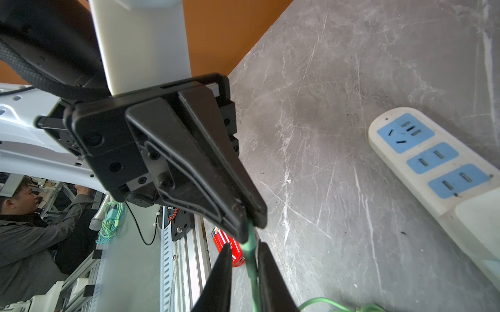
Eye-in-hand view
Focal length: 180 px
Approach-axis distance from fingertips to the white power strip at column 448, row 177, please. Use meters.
0.066 meters.

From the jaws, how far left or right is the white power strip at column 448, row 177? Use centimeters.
Right 17.6 centimeters.

